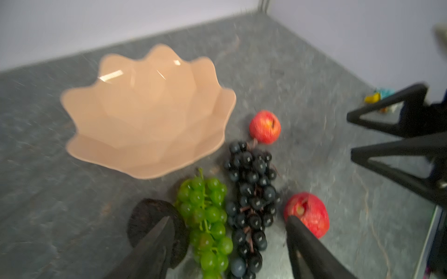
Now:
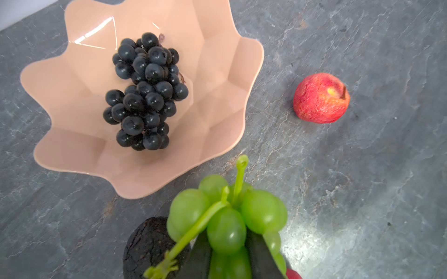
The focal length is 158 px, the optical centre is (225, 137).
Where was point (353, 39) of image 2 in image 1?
[291, 97]
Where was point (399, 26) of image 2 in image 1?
[316, 92]
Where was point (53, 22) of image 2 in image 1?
[76, 66]
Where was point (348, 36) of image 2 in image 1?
[288, 95]
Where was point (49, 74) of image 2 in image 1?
[81, 98]
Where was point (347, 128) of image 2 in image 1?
[292, 149]
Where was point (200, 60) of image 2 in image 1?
[192, 100]
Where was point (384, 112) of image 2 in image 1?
[314, 140]
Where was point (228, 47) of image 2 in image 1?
[213, 93]
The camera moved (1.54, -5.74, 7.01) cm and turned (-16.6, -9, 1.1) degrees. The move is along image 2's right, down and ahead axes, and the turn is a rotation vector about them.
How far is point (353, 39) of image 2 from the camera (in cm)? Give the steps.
In image 1: (291, 97)
Lens distortion: small, but non-square pixels can throw off triangulation
Depth by eye ≈ 25.1 cm
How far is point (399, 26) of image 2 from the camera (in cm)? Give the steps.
In image 1: (316, 92)
Lens distortion: small, but non-square pixels can throw off triangulation
Depth by eye ≈ 25.6 cm
